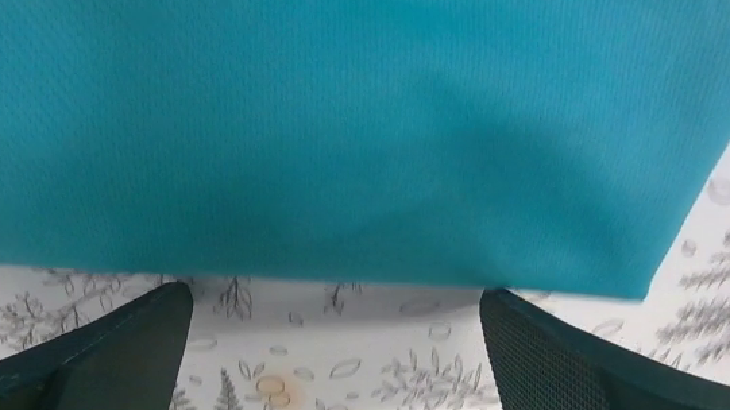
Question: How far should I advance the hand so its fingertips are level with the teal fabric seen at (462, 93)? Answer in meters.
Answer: 0.019 m

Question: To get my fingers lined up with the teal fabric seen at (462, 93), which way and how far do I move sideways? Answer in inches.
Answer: right: 1.2 in

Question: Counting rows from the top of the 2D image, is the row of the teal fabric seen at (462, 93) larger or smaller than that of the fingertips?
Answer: smaller

